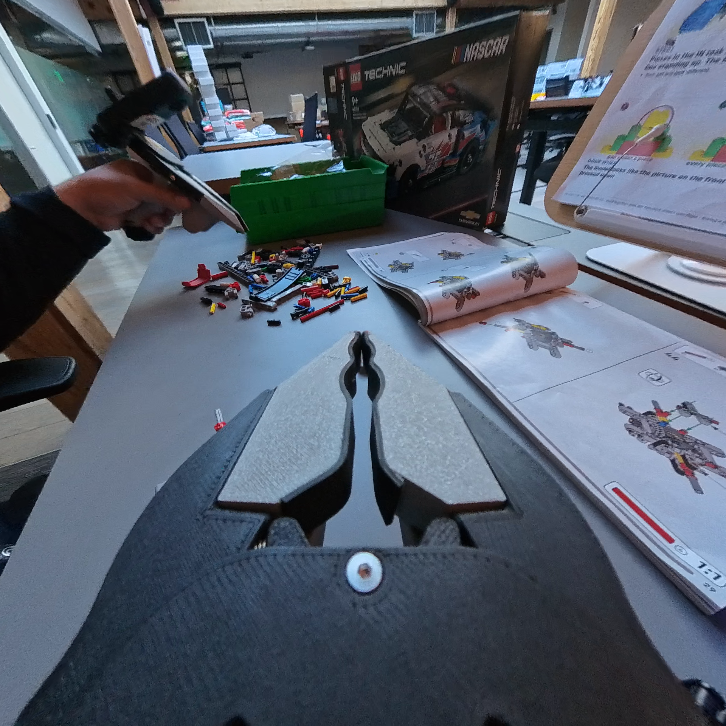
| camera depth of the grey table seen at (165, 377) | 300 millimeters |
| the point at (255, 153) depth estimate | 1304 millimeters |
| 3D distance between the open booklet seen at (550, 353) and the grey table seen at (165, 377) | 364 millimeters |
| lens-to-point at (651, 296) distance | 344 millimeters |
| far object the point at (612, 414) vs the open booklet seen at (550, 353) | the open booklet seen at (550, 353) |
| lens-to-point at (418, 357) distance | 292 millimeters |
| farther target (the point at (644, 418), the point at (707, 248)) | the point at (707, 248) |
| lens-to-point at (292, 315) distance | 362 millimeters |
